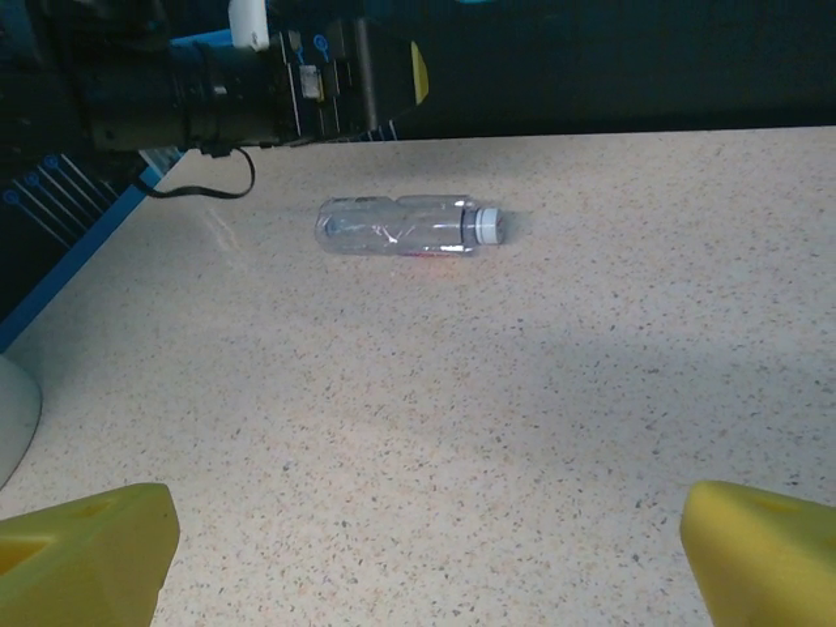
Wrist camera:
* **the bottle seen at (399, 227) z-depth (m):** 0.47
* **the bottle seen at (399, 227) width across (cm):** 5
